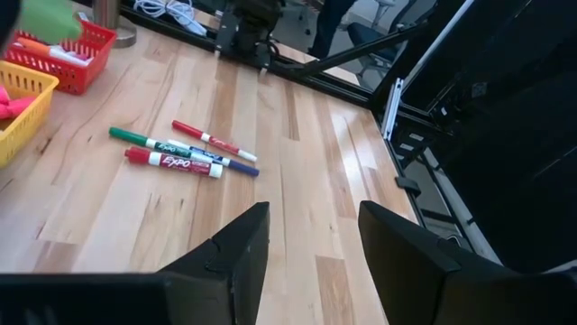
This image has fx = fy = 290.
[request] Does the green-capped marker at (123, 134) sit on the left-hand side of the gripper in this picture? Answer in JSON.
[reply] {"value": true}
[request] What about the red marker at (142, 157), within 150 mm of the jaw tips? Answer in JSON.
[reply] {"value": false}
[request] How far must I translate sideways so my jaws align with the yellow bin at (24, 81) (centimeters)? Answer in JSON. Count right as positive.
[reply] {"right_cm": -31.5}
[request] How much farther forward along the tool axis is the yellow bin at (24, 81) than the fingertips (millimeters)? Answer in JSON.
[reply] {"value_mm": 246}
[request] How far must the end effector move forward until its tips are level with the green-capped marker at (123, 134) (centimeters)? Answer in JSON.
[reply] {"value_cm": 27.5}
